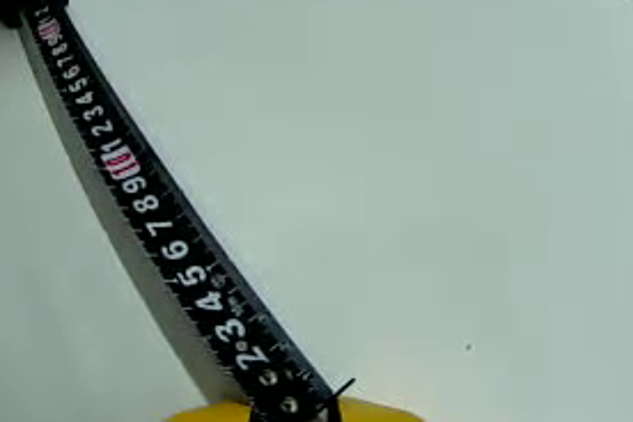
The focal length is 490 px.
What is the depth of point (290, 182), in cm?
17.2
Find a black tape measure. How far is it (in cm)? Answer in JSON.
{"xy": [253, 349], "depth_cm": 12.2}
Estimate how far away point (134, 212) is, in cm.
15.1
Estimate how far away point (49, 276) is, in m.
0.14
